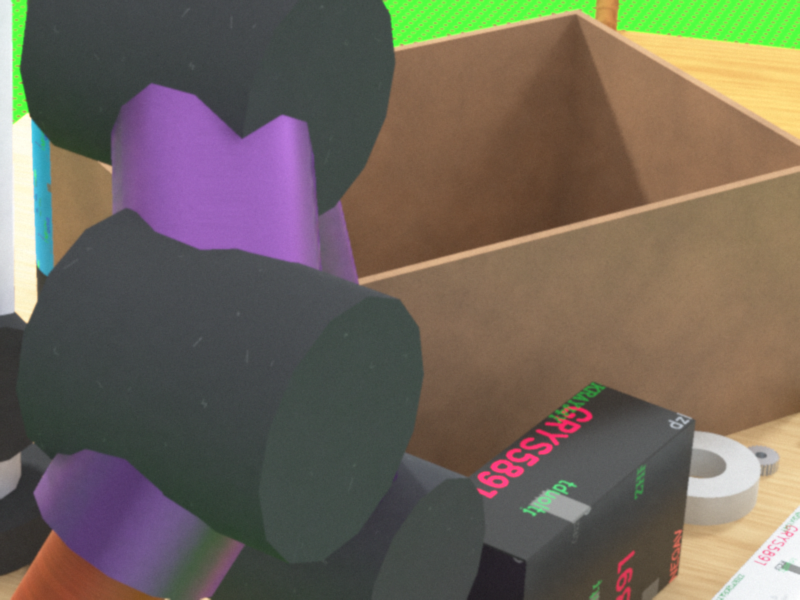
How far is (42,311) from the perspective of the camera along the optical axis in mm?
861

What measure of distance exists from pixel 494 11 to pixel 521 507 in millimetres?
3127

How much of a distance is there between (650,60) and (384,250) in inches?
8.45

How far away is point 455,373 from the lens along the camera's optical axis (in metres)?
1.340

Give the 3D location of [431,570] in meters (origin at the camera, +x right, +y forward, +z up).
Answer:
(0.014, 1.130, -0.124)

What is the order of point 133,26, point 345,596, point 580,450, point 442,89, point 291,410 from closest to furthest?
1. point 291,410
2. point 133,26
3. point 345,596
4. point 580,450
5. point 442,89

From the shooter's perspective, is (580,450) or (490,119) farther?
(490,119)

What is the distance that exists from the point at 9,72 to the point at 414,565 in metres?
0.329

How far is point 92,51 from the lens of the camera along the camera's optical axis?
92.2 centimetres

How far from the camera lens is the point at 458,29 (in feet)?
13.815

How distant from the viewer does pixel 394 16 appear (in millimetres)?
4251

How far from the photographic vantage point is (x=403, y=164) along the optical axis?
62.65 inches

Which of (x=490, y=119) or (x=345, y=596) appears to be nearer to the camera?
(x=345, y=596)

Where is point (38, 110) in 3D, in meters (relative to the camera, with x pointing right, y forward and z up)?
(-0.140, 0.951, 0.073)

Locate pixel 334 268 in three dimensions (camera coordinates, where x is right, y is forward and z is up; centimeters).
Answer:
(-2.7, 100.7, 1.3)

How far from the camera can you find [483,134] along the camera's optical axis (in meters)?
1.617

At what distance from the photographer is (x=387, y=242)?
1613 mm

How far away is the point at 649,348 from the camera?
1.414 metres

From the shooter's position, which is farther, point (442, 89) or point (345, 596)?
point (442, 89)

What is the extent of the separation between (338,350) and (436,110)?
30.21 inches

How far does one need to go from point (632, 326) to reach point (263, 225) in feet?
1.819

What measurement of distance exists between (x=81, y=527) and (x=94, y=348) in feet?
0.213

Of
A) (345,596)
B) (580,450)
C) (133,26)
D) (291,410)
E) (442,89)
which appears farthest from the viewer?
(442,89)
